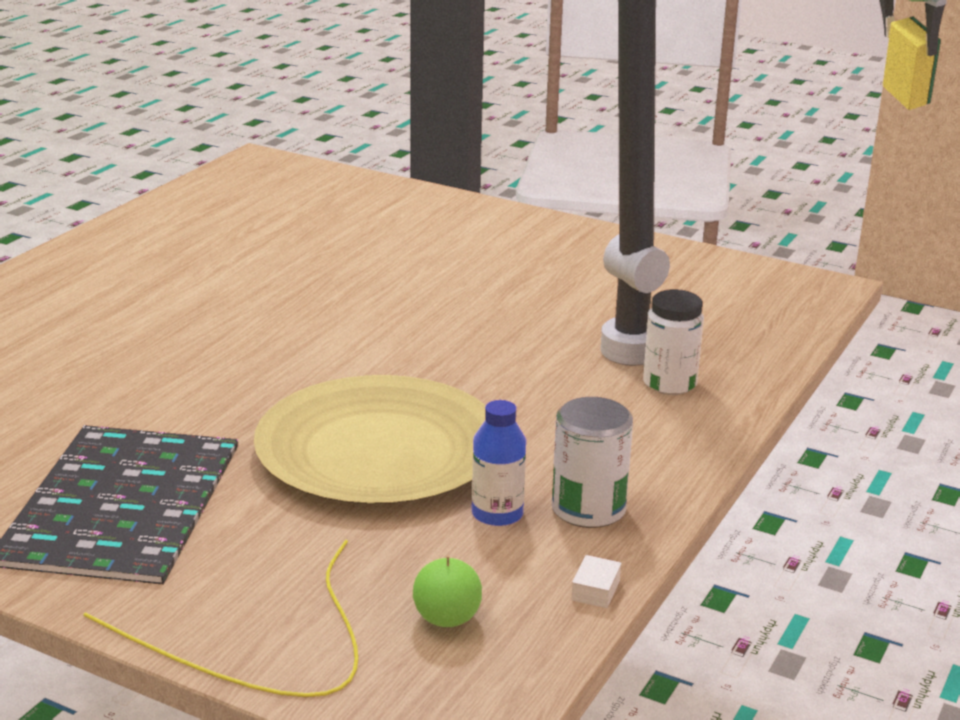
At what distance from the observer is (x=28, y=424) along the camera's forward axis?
5.328 ft

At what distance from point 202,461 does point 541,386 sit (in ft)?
1.318

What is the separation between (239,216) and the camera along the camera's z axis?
2.146 metres

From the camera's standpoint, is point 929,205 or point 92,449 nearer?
point 92,449

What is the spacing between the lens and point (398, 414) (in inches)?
65.03

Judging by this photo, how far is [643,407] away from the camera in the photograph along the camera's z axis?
1685mm

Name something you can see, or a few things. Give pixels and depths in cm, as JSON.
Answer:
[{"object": "sponge", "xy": [909, 64], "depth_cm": 184.6}, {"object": "bottle", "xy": [498, 466], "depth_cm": 144.1}]

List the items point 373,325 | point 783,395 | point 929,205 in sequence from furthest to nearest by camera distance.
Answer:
point 929,205, point 373,325, point 783,395

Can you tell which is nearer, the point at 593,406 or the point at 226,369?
the point at 593,406

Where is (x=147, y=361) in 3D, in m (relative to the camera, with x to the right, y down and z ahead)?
(-0.386, 0.002, 1.756)

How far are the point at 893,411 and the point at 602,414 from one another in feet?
6.548

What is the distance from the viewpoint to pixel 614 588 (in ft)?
4.520

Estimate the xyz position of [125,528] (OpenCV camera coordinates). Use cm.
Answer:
(-33.7, 16.0, 143.9)

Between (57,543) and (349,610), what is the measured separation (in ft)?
0.954

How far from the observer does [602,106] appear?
5083 mm

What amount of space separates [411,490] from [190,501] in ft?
0.711

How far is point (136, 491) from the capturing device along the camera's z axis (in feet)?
4.907

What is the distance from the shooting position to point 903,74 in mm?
1865
